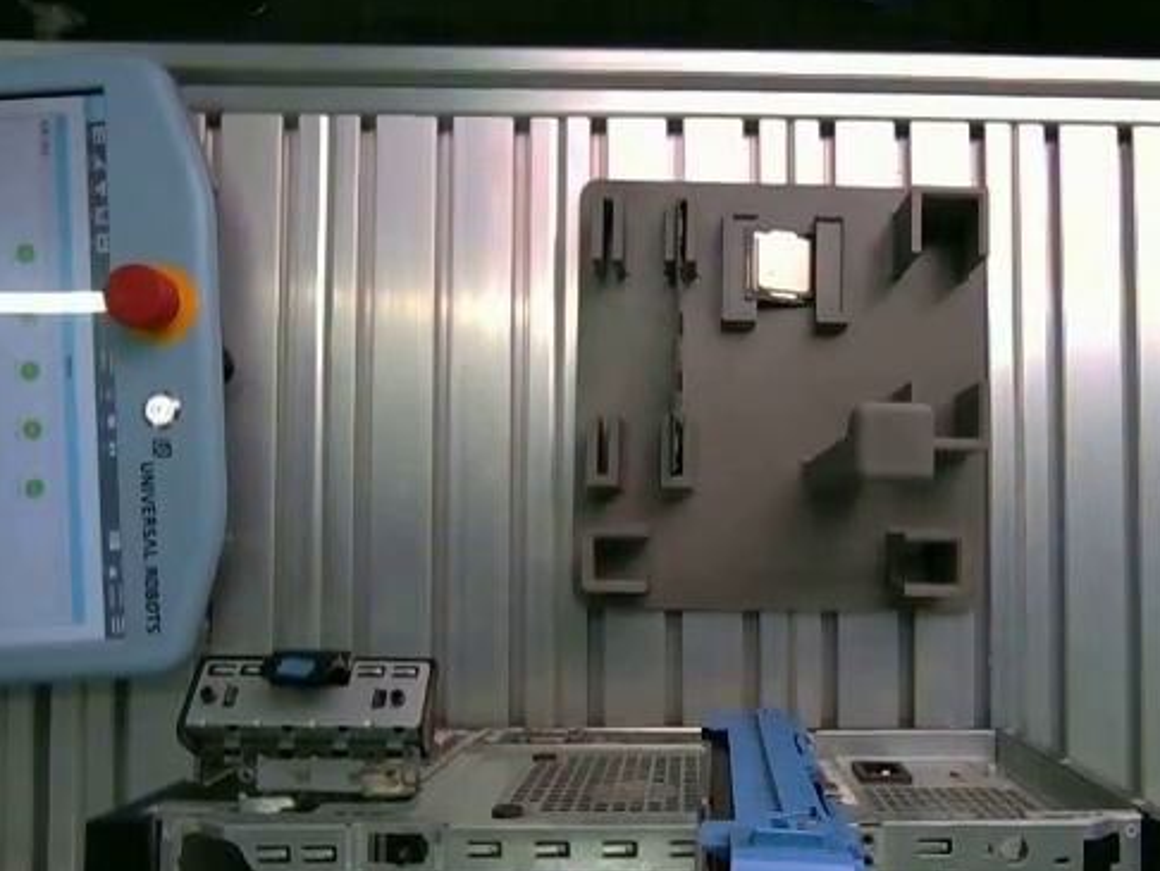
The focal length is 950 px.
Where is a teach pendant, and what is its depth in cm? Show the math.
Position in the image: (65, 375)
Opposite edges: (91, 56), (91, 676)
Apparent span = 676 − 56 = 620 px
Real span ≈ 29.2 cm
Depth = focal length × real span / apparent span = 950 × 29.2 / 620 = 44.7 cm
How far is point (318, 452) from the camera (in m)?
0.477
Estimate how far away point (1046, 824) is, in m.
0.312
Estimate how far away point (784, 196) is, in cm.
47.8
